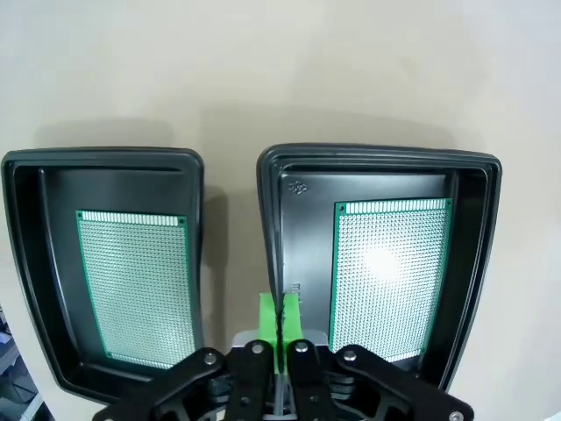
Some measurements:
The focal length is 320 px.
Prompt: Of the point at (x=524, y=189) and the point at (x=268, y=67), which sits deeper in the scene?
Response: the point at (x=524, y=189)

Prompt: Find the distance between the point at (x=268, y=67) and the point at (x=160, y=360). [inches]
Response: 7.1 inches

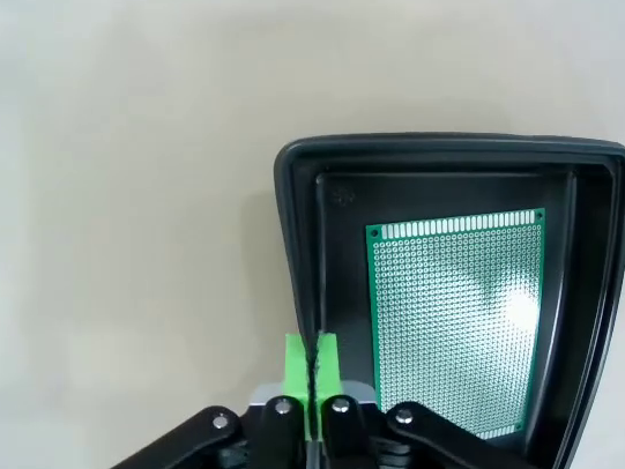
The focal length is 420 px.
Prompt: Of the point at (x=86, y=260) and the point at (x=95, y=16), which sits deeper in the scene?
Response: the point at (x=86, y=260)

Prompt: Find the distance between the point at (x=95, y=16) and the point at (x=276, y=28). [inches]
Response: 2.9 inches

